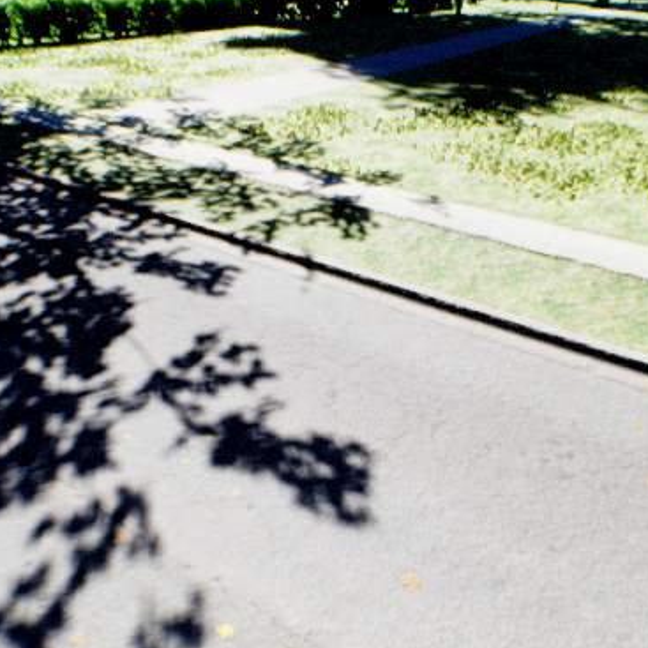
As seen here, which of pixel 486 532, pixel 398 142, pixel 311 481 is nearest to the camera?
pixel 486 532

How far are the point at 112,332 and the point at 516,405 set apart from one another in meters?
4.60

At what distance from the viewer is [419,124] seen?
606 inches

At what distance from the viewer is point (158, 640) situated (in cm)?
358

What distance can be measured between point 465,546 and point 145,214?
7958 millimetres

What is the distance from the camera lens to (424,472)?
4.69 metres

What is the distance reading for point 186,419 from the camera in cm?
544

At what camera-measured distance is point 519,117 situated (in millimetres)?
16120

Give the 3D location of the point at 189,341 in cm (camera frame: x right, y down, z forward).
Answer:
(-148, 23, 662)

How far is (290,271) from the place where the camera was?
813 cm

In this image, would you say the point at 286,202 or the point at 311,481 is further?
the point at 286,202

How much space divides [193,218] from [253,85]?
11.9 metres

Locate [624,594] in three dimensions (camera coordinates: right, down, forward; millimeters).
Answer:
(2110, 1899, 3585)

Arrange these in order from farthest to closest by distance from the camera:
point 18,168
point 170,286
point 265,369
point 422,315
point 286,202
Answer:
point 18,168, point 286,202, point 170,286, point 422,315, point 265,369

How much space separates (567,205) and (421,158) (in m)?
3.76

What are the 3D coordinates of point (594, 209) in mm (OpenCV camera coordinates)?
(4906, -2050, 9965)

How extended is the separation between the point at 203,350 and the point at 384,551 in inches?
130

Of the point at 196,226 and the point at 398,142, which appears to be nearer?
the point at 196,226

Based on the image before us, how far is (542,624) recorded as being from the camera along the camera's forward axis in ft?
11.3

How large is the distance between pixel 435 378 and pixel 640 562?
2.63m

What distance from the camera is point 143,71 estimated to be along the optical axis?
862 inches

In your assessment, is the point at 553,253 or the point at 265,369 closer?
the point at 265,369

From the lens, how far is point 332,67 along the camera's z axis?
2309 centimetres
